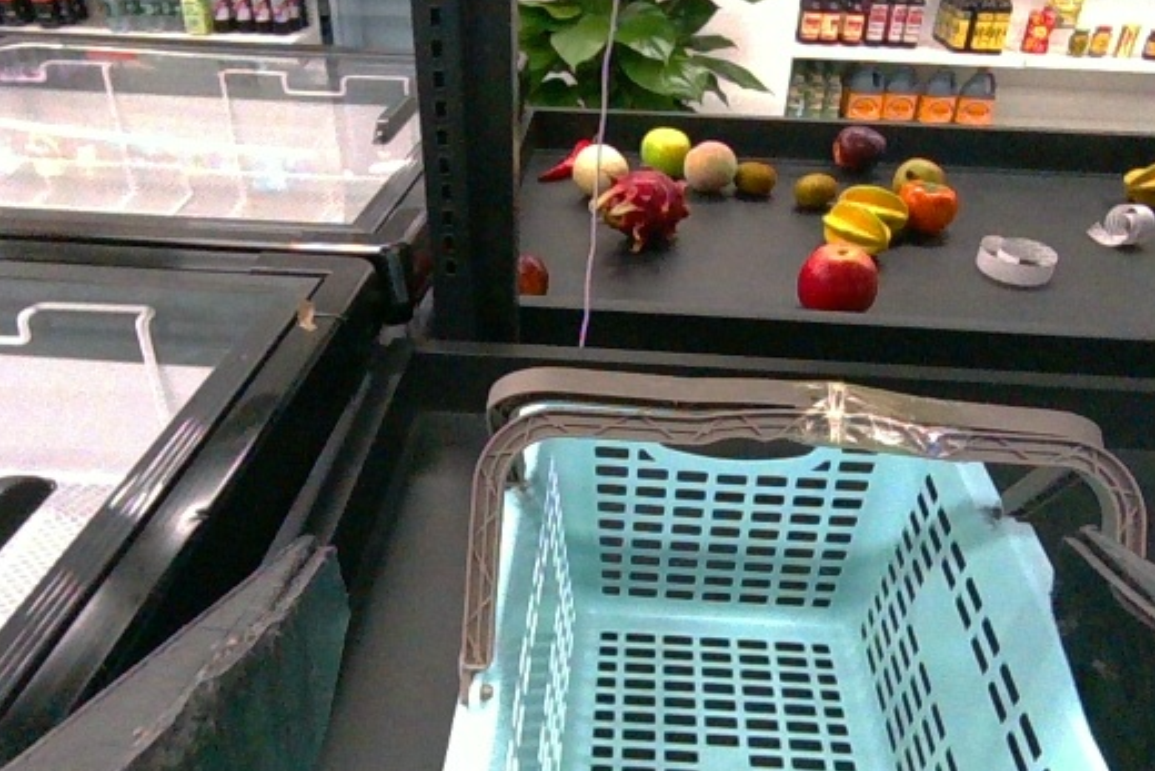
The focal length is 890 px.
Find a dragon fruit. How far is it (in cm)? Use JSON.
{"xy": [643, 203], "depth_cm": 122.6}
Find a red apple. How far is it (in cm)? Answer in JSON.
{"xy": [840, 274], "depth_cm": 108.0}
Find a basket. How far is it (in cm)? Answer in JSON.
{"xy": [767, 681], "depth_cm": 64.2}
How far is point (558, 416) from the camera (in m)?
0.377
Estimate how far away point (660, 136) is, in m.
1.486
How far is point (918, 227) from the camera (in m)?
1.338
